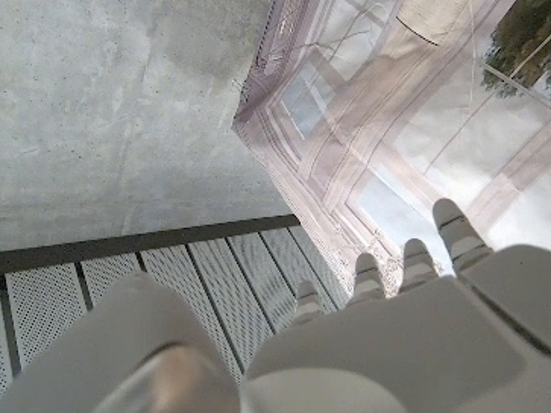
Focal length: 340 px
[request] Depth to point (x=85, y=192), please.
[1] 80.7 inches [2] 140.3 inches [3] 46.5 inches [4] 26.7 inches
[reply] [3]
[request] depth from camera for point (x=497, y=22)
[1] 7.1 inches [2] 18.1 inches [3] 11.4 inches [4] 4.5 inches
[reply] [2]
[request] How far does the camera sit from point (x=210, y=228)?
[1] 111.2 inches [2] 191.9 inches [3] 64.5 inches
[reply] [3]
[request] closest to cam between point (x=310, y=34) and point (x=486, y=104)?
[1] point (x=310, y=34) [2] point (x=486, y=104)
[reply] [2]
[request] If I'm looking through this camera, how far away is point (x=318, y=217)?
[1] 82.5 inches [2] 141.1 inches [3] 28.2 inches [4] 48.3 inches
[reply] [3]
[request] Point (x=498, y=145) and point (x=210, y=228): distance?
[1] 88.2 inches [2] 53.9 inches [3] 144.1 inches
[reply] [2]
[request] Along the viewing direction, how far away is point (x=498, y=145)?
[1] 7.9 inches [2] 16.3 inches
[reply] [2]
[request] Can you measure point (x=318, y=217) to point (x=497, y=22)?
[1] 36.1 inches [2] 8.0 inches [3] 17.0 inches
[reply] [3]
